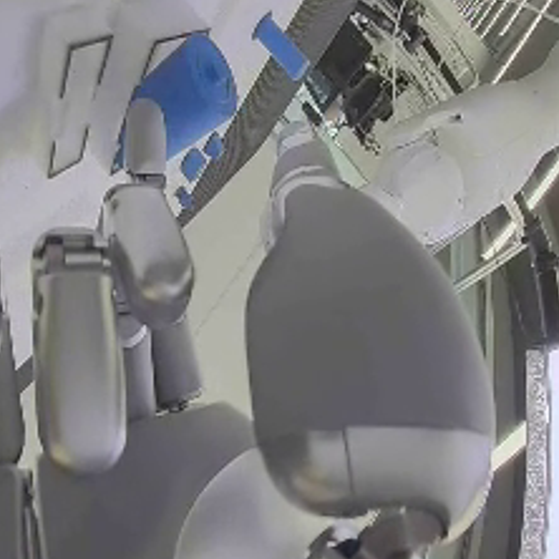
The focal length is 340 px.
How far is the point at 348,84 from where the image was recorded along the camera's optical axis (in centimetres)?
173.9

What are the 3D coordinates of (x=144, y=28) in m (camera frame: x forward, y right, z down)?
(0.103, -0.048, -0.073)

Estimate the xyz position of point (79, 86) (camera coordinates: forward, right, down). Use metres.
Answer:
(0.095, -0.069, -0.053)

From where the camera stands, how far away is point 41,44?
7.8 centimetres

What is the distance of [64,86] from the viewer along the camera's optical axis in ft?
0.289

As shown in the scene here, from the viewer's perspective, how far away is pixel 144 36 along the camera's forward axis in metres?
0.102

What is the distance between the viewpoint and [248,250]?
128.3 centimetres

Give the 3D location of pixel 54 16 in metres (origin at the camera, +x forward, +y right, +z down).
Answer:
(0.075, -0.069, -0.065)

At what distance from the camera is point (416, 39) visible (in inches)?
25.66

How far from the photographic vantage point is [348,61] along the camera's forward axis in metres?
1.699

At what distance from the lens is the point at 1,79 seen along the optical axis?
0.072 metres

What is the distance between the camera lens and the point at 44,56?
0.081m
